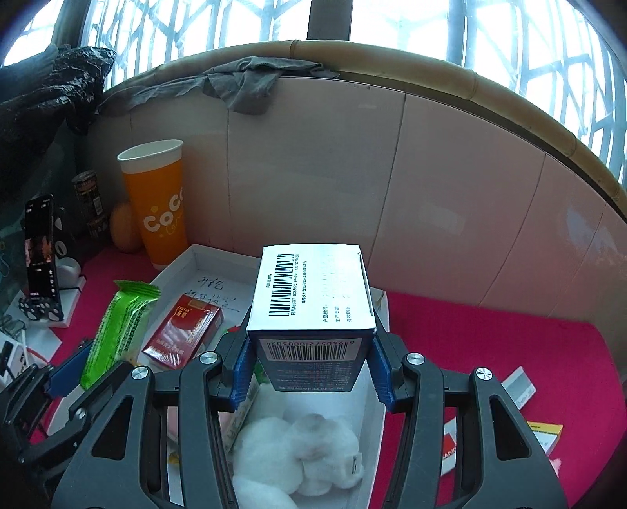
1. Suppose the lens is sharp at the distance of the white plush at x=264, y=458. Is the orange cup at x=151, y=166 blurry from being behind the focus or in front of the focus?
Behind the focus.
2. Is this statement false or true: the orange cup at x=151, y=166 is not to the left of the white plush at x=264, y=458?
False.
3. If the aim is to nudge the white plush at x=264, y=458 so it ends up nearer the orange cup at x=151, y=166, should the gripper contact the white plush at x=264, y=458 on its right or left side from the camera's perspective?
Right.
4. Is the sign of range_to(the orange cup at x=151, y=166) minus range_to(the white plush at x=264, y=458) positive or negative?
Positive.
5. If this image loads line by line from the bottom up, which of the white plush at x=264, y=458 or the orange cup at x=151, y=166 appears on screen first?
The white plush.
